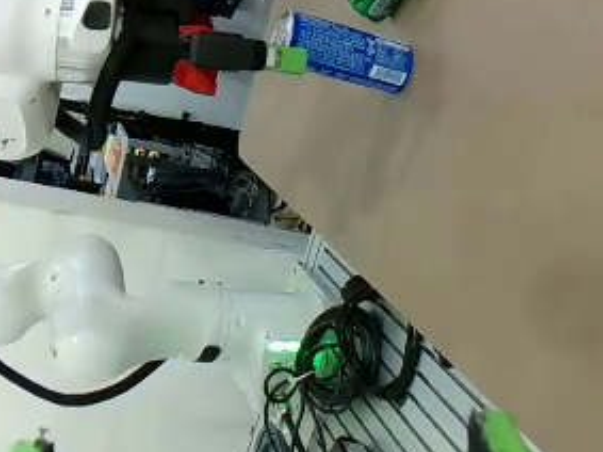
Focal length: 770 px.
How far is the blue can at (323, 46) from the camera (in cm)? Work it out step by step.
True size ~ 13.4 cm
Opposite edges: (276, 33), (409, 72)
Size in the image = sqrt((409 - 276)**2 + (72 - 33)**2) = 139 px
Distance from the camera = focal length * true size / size in the image = 770 * 13.4 / 139 = 74.2 cm
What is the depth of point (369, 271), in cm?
74.5
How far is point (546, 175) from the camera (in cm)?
52.6
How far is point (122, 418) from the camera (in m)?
2.297
